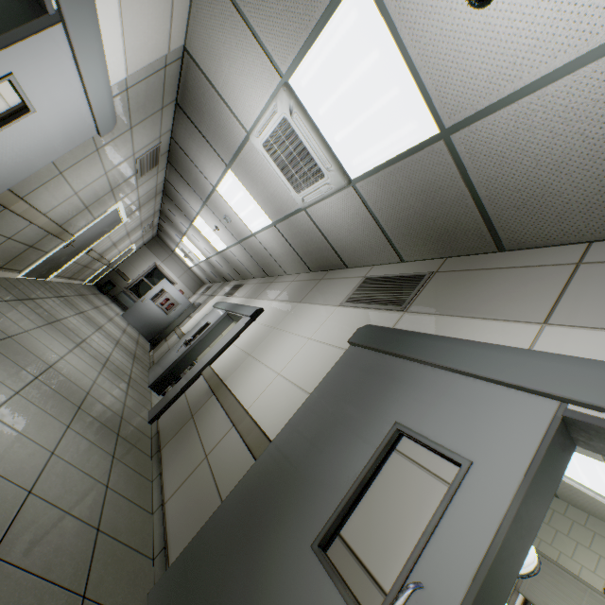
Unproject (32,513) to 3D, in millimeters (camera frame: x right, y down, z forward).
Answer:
(-1565, 1225, 1754)

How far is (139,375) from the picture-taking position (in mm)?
6164

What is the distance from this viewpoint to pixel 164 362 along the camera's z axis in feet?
22.1

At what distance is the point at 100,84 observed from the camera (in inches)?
96.3

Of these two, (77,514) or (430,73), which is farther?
(77,514)

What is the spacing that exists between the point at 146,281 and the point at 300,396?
1331cm

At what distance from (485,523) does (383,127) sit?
7.77ft

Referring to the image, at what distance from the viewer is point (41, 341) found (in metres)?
3.83

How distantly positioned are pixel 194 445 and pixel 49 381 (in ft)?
5.45

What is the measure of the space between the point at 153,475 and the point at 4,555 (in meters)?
1.83

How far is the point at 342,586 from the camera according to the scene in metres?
1.24

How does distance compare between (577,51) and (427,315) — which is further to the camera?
(427,315)

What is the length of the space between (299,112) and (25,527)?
3373mm

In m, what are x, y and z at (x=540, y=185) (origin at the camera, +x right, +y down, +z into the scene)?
(1.42, -0.69, 1.80)

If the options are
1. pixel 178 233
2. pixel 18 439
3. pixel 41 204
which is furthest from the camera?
pixel 178 233

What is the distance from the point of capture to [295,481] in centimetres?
182

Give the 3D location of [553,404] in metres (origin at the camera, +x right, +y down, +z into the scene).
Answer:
(1.04, 0.42, 1.26)

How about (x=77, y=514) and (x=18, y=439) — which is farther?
(x=18, y=439)

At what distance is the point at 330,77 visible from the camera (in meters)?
2.21

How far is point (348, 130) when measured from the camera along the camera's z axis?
2.45m

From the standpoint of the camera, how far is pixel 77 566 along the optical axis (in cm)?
170

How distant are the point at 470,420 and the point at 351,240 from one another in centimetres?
249

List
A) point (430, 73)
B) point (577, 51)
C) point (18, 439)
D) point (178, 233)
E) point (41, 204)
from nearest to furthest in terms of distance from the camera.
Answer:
point (577, 51) < point (430, 73) < point (18, 439) < point (41, 204) < point (178, 233)
